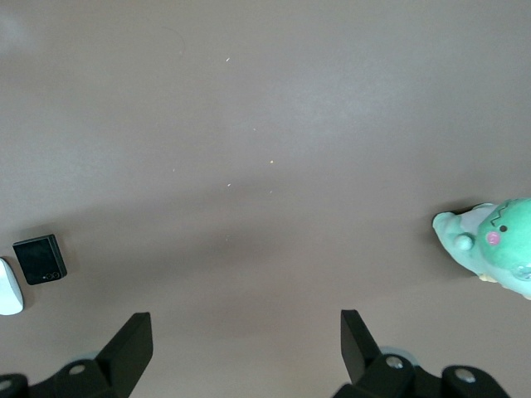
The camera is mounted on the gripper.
Would the plush dinosaur remain out ahead of the end effector after it moves 0.1 m forward? Yes or no? yes
The plush dinosaur sideways from the fingers: how far in m? Digits only. Positive means right. 0.296
